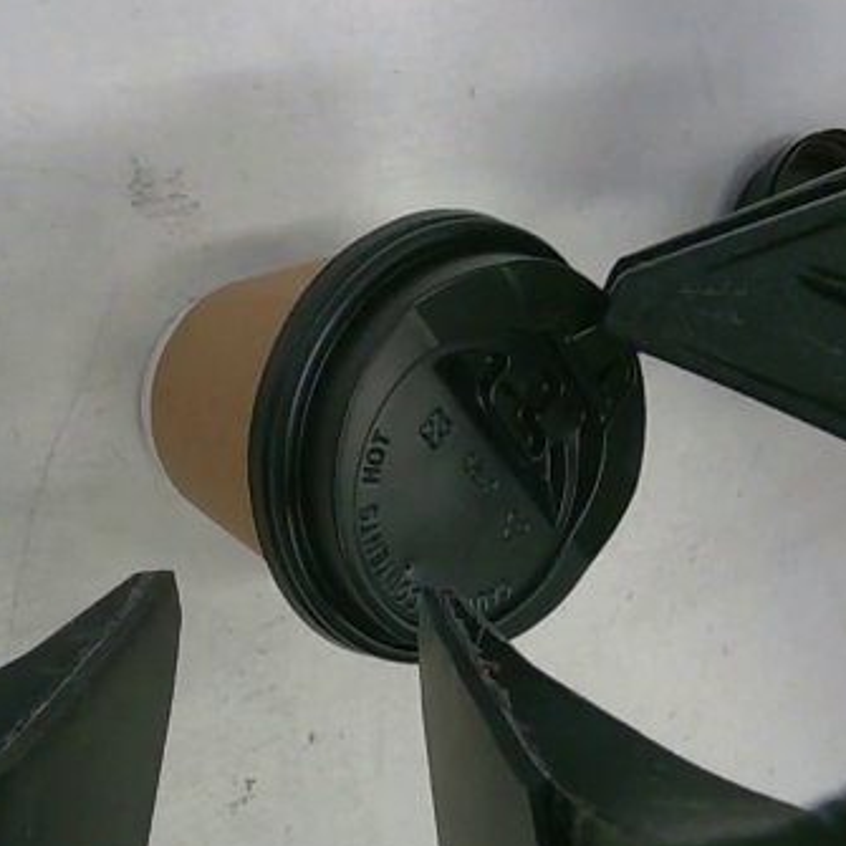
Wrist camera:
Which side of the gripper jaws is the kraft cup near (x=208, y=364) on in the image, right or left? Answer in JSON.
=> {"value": "left"}
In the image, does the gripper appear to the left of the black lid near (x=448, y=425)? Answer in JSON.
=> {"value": true}
